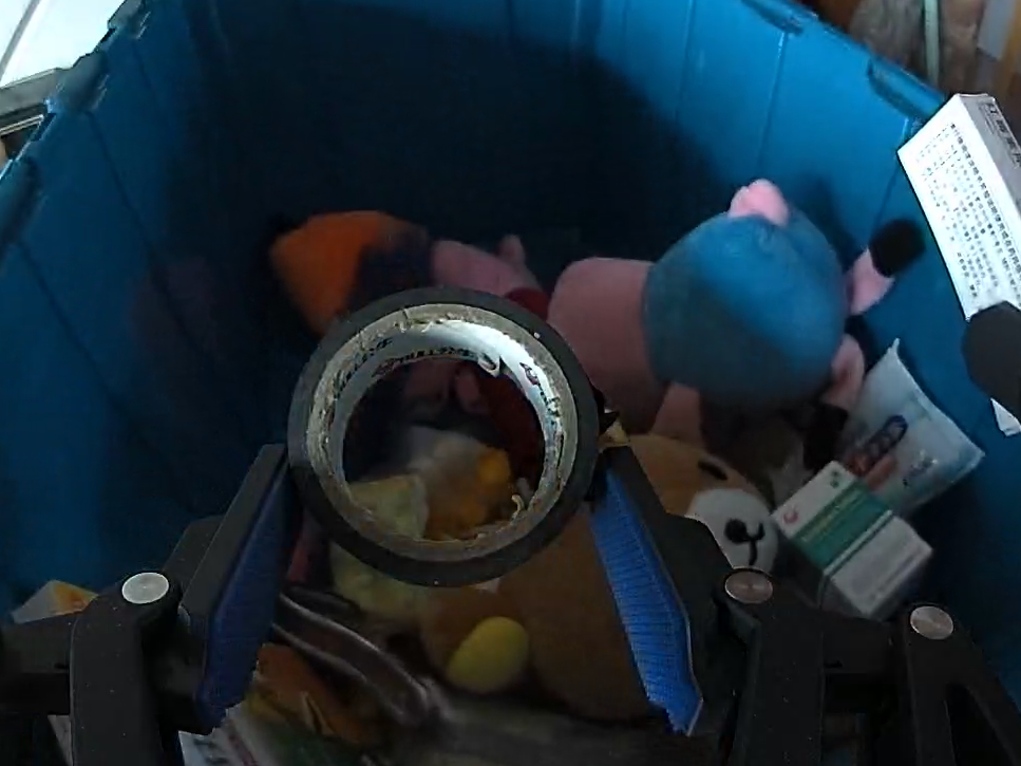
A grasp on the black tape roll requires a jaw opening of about 5.2 centimetres.
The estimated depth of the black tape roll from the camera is 11.8 centimetres.
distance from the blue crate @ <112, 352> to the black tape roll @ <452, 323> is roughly 18.6 centimetres
